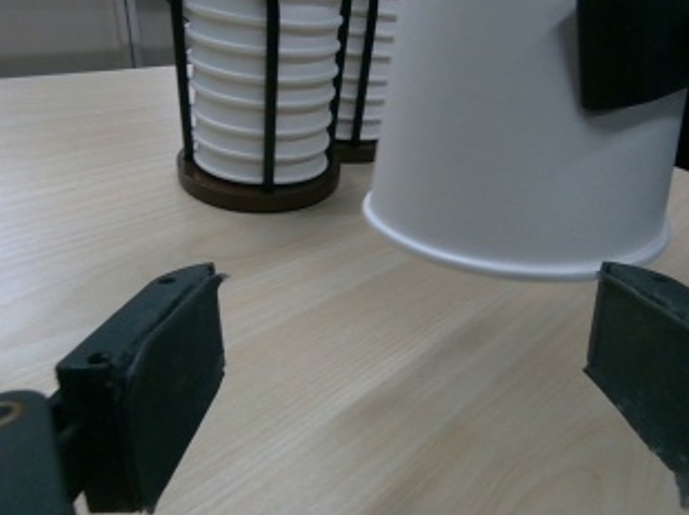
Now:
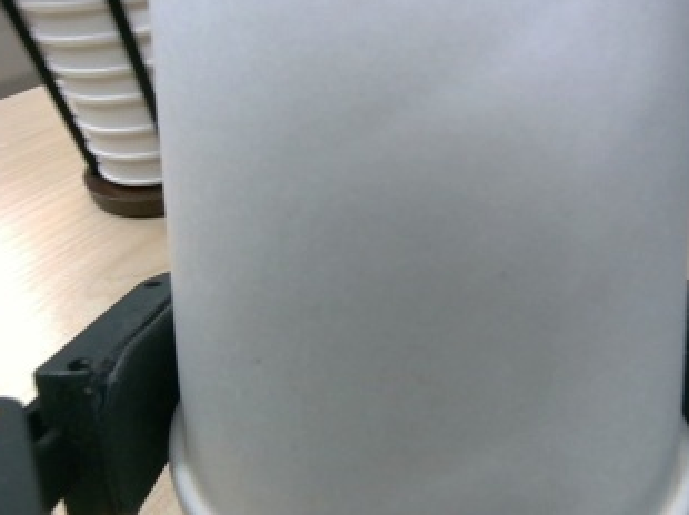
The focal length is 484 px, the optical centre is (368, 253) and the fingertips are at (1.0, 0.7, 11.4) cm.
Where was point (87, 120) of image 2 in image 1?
[202, 111]
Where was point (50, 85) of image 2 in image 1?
[180, 71]
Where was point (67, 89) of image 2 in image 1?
[194, 80]
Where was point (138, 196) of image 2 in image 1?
[229, 189]
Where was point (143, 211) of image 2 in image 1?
[228, 204]
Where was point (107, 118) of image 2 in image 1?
[222, 115]
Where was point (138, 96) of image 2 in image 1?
[261, 104]
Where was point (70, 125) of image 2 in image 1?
[183, 110]
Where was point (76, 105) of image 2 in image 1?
[196, 96]
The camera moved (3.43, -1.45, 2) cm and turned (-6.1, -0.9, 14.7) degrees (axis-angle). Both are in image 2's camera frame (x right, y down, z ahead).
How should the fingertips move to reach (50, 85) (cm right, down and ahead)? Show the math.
Same point in image 1: (180, 71)
Lens distortion: small
Corrected for the turn = (180, 71) rotated by (6.1, 0.9, -14.7) degrees = (133, 67)
Disparity in x = 133 - 50 = 83 px
Pixels from centre = 133 - 368 = -235 px
Depth = (focal length · move right - pixels from centre · move ahead) / disparity = (484 · 3.43 - (-235) · 2) / 83 = (1660.12 - (-470)) / 83 = 2130.12 / 83 = 25.7 cm
Right of the camera ≈ -17.1 cm
Down from the camera ≈ -9.0 cm
From the fingertips = (right, down, depth) - fingertips = (-17.1, -9.0, 25.7) - (1.0, 0.7, 11.4) = (-18.1, -9.7, 14.3) cm
Would closing now pinch that exact spot? no
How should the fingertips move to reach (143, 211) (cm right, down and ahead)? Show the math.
Same point in image 1: (228, 204)
Lens distortion: small
Corrected for the turn = (228, 204) rotated by (6.1, 0.9, -14.7) degrees = (220, 189)
Disparity in x = 220 - 143 = 77 px
Pixels from centre = 220 - 368 = -148 px
Depth = (focal length · move right - pixels from centre · move ahead) / disparity = (484 · 3.43 - (-148) · 2) / 77 = (1660.12 - (-296)) / 77 = 1956.12 / 77 = 25.4 cm
Right of the camera = (x - centre x) · depth / focal length = (143 - 368) · 25.4 / 484 = -11.8 cm
Down from the camera = (y - centre y) · depth / focal length = (211 - 253) · 25.4 / 484 = -2.2 cm
From the fingertips = (right, down, depth) - fingertips = (-11.8, -2.2, 25.4) - (1.0, 0.7, 11.4) = (-12.8, -2.9, 14.0) cm
Would closing now pinch that exact spot? no
